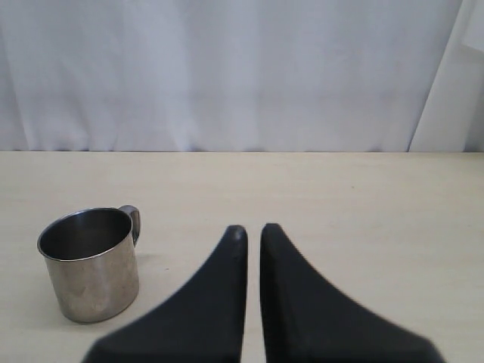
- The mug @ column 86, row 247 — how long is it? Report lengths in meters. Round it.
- 0.11 m.
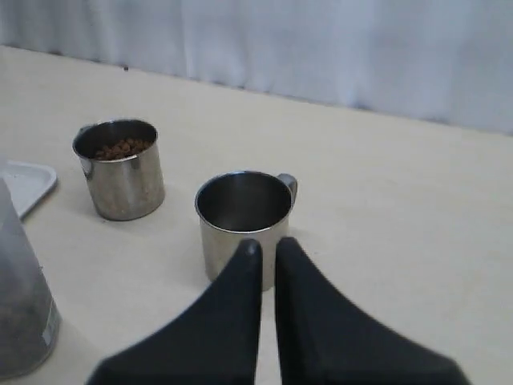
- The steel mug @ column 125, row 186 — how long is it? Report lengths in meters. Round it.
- 0.11 m.
